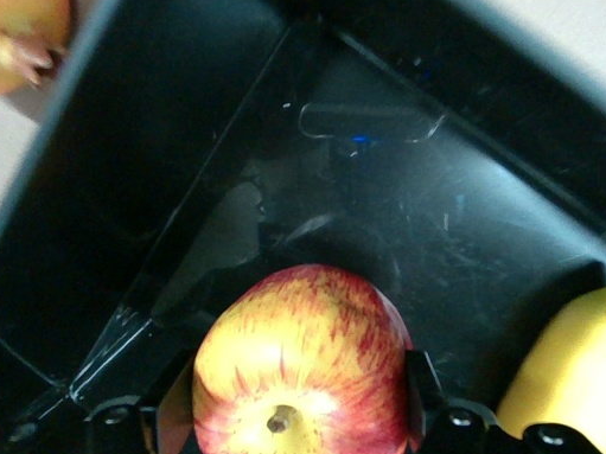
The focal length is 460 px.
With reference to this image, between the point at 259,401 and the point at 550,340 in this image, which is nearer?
the point at 259,401

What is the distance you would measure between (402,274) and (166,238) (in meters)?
0.11

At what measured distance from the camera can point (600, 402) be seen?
16.0 cm

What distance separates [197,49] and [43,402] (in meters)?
0.18

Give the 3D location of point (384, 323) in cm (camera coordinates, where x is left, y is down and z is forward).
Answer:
(-2.6, 3.0, 14.3)

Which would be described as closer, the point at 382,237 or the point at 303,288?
the point at 303,288

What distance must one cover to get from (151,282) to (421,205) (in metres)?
0.13

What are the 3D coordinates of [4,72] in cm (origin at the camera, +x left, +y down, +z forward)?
(10.5, -5.5, 16.6)

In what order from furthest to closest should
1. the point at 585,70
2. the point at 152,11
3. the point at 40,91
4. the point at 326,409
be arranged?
the point at 40,91
the point at 585,70
the point at 326,409
the point at 152,11

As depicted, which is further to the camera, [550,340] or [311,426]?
[550,340]

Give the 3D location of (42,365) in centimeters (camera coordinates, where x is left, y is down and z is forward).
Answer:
(10.4, 5.5, 19.0)

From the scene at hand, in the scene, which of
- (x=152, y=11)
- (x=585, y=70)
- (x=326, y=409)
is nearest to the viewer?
(x=152, y=11)

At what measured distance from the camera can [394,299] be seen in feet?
0.66

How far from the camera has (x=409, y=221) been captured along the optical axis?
0.636 feet

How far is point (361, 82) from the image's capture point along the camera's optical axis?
0.605 feet

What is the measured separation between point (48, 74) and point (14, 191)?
0.276 ft

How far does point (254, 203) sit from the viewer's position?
203 millimetres

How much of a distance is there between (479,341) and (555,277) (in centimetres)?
4.3

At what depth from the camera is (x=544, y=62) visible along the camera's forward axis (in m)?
0.09

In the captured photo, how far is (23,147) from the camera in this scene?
0.22 meters

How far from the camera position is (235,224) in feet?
0.68

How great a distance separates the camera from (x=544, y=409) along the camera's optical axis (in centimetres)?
16.8

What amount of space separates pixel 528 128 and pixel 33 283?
155 millimetres
